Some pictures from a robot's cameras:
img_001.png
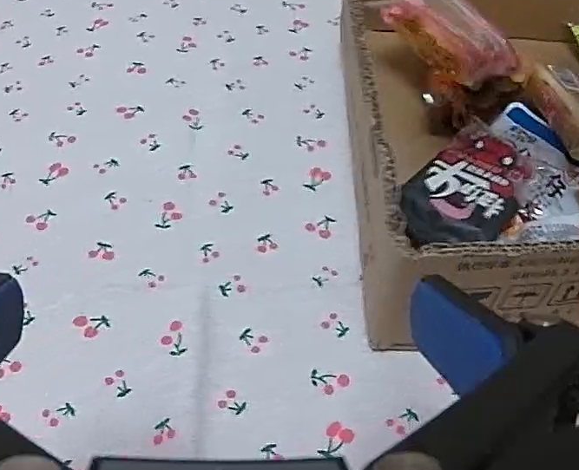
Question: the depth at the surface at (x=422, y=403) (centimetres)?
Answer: About 28.2 cm

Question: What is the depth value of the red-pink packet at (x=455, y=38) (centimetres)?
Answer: About 35.9 cm

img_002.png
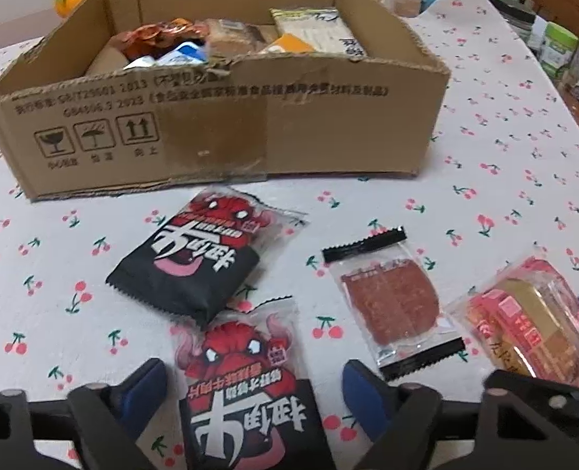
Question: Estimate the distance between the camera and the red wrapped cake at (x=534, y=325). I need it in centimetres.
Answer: About 15.7 cm

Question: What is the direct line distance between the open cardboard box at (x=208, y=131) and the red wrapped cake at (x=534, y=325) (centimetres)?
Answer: About 18.8 cm

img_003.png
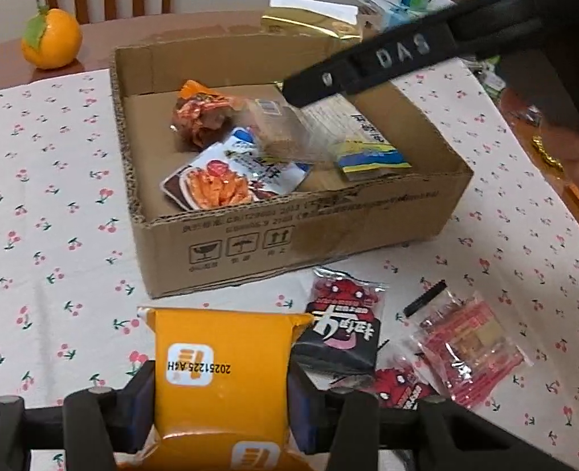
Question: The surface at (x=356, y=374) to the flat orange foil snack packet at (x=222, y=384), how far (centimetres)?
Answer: About 14.2 cm

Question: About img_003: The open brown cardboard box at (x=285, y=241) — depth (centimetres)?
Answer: About 27.6 cm

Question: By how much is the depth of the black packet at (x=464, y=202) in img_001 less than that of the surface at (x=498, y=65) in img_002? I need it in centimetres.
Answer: 9.2 cm

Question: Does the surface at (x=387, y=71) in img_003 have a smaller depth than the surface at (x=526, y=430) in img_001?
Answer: No

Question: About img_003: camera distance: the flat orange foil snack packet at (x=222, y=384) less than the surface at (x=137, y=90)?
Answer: Yes

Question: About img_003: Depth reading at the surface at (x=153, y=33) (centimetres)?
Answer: About 54.5 cm

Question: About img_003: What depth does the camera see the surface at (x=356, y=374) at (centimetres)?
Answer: About 25.4 cm

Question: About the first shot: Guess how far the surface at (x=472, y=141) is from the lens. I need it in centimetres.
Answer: About 32.2 cm

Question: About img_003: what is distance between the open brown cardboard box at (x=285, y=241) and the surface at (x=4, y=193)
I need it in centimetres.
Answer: About 24.5 cm

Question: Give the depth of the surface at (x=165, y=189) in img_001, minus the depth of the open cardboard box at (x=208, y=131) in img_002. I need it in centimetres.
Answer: 15.6 cm

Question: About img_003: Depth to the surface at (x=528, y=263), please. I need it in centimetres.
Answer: About 37.8 cm

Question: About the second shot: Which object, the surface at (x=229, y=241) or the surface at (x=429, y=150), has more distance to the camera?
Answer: The surface at (x=429, y=150)

